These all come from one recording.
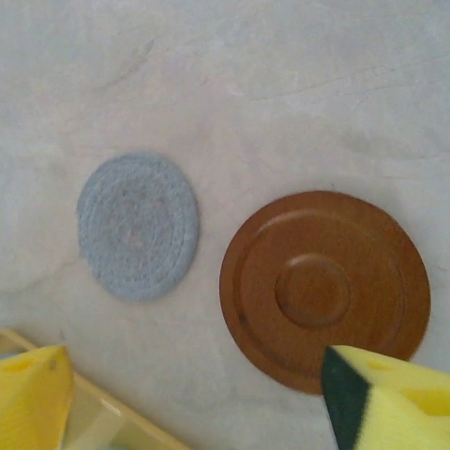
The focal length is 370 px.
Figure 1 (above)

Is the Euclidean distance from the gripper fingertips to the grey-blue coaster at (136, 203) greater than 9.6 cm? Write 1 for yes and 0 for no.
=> 1
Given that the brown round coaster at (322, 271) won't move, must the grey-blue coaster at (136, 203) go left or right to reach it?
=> right
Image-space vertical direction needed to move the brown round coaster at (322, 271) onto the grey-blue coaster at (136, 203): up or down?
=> up
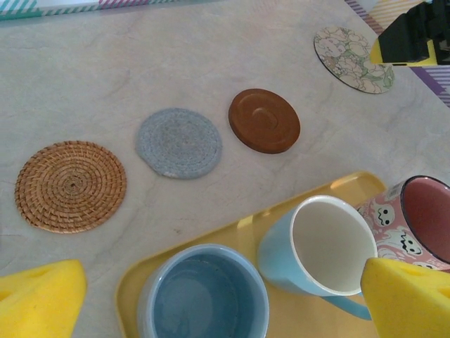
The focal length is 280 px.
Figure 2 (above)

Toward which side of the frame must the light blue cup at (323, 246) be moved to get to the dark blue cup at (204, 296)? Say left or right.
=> left
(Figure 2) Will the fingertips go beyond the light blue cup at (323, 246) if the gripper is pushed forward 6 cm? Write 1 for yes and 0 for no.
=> 0
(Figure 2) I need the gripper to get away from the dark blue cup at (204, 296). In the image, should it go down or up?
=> up
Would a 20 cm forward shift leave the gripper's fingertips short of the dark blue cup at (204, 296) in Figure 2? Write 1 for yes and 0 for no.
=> 0
